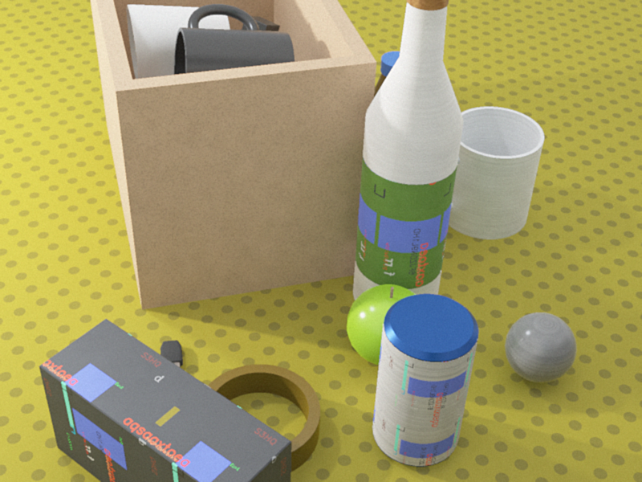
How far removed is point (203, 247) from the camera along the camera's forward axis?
81.2cm

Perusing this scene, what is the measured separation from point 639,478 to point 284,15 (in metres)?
0.549

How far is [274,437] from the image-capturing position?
0.621 meters

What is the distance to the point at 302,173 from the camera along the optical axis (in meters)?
0.791

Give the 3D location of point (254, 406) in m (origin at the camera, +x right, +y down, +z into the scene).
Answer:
(-0.052, 0.131, 0.758)

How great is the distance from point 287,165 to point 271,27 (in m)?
0.229

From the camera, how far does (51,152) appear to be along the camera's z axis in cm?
101.7

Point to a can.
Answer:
(424, 378)

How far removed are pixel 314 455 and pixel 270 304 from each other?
0.168 meters

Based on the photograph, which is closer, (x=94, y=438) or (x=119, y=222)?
(x=94, y=438)

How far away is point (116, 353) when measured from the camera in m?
0.673

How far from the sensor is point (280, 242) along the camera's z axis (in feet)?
2.729

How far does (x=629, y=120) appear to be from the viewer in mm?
1101

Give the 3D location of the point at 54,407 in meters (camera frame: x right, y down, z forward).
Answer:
(-0.190, 0.119, 0.682)

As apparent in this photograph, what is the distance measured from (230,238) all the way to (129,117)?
0.150 meters

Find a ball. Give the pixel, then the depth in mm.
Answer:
(540, 347), 751 mm

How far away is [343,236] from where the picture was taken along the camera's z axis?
0.848 metres

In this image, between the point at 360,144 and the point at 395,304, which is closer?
the point at 395,304

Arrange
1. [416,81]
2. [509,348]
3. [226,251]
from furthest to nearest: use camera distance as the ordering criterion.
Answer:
[226,251]
[509,348]
[416,81]
